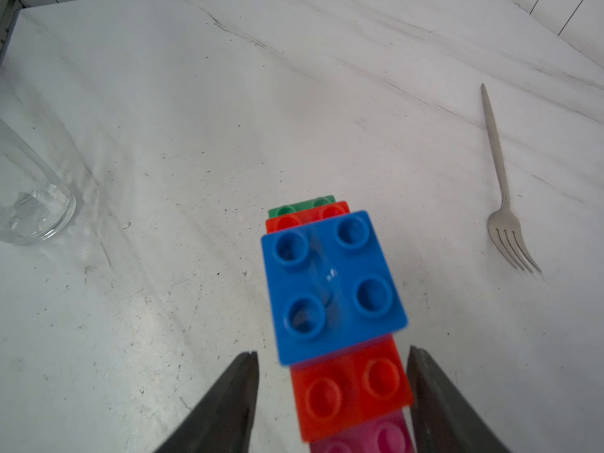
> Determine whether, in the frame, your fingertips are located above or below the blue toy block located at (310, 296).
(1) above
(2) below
(2)
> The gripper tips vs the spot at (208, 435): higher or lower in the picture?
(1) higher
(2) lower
(1)
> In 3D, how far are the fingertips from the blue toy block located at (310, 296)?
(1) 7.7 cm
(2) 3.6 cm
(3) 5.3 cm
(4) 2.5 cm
(2)
